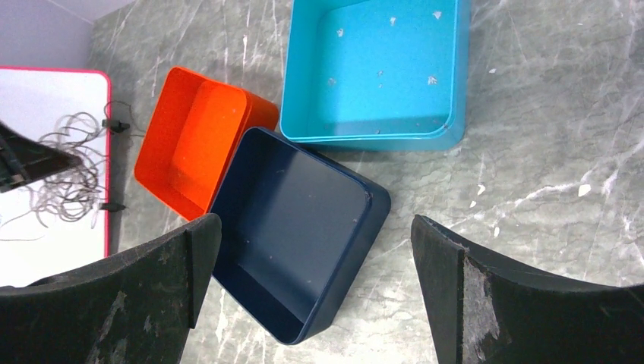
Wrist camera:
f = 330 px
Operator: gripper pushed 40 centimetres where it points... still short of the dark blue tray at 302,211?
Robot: No
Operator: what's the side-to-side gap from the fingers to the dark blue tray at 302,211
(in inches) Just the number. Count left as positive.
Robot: 1.0
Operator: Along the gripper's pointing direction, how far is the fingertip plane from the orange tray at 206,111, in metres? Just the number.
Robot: 0.331
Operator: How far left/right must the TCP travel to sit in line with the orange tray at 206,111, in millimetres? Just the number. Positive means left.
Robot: 185
